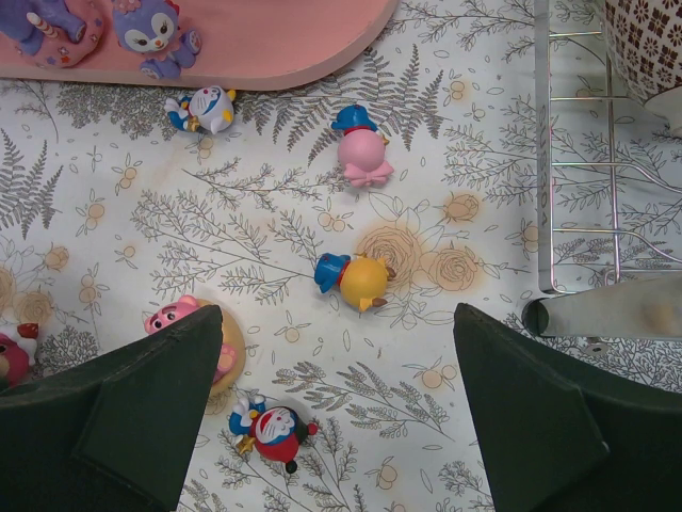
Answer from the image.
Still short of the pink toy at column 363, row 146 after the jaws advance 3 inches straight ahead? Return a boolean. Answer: True
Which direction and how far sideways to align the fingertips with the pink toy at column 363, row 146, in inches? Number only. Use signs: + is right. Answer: 0.6
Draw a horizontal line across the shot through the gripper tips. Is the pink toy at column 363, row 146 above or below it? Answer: Above
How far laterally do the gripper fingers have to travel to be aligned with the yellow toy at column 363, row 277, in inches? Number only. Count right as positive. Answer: 0.5
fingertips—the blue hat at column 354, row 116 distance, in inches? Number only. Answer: 6.2
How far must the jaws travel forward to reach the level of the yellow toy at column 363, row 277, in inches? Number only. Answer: 2.5
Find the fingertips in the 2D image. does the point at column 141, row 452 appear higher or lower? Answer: Lower
